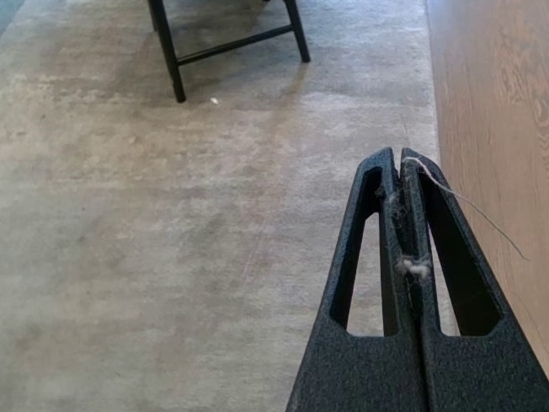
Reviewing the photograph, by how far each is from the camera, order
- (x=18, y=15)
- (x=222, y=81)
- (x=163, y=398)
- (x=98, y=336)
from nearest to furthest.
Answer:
(x=163, y=398) < (x=98, y=336) < (x=222, y=81) < (x=18, y=15)

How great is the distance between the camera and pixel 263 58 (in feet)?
5.672

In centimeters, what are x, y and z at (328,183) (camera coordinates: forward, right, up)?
(139.8, 14.2, 5.8)

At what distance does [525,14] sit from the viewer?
1688 millimetres

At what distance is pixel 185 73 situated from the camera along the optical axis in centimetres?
173.5

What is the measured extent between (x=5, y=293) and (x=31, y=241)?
0.143 metres

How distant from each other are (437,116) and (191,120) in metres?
0.701

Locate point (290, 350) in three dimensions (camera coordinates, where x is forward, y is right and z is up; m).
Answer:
(1.158, 0.037, -0.306)

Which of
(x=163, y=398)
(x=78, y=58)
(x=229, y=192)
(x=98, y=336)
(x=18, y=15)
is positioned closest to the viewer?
(x=163, y=398)

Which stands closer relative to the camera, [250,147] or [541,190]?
[541,190]

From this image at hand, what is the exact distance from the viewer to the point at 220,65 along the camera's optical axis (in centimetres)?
173.4

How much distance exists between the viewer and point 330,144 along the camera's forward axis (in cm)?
147.4

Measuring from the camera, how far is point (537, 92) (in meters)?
1.475

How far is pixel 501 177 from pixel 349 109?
1.540ft

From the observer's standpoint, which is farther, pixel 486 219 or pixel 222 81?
pixel 222 81

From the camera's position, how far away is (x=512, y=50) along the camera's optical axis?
159.3 cm

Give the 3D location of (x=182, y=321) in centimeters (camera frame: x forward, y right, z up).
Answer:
(123.9, -19.8, -25.5)

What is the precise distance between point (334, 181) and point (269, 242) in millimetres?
236

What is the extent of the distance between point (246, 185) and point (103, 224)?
36.6 cm

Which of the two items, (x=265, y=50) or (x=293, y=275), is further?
(x=265, y=50)

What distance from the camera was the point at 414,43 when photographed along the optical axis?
5.475 feet

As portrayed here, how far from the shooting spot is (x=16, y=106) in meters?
1.756

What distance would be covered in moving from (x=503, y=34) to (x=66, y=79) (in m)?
1.396
